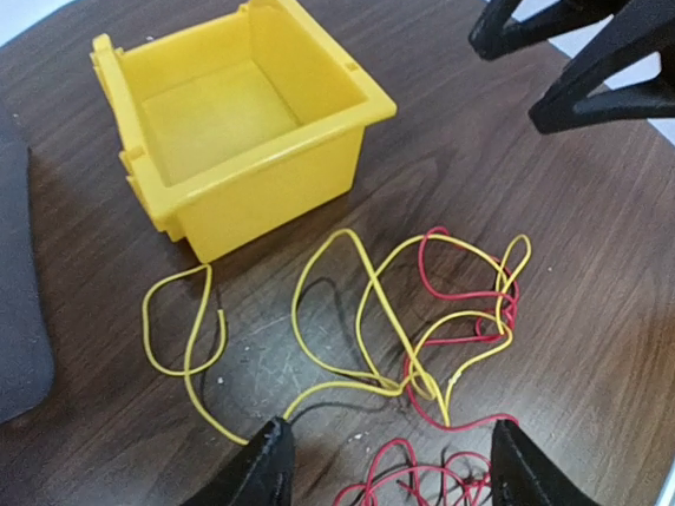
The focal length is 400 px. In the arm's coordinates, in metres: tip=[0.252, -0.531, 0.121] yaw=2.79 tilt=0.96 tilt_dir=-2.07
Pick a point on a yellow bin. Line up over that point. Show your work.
Yellow bin: at (244, 110)
Going straight down, the gripper lands at: (350, 440)
Gap right in the image ~ -0.087 m
Gap up in the image ~ 0.202 m
Image right, in the arm's axes = (cos(yaw), sin(yaw)) = (cos(2.79), sin(2.79)) = (-0.939, 0.344)
Image up, in the arm's axes = (-sin(yaw), cos(yaw)) = (-0.344, -0.939)
Move = gap right * image right + gap up * image up = -0.087 * (-0.939, 0.344) + 0.202 * (-0.344, -0.939) = (0.012, -0.220) m
Target = tip + move = (0.252, -0.531) + (0.012, -0.220) = (0.264, -0.751) m
Length of the move = sqrt(0.012**2 + (-0.220)**2) = 0.220 m
Already lined up (within 0.02 m)? 0.220 >= 0.02, so no
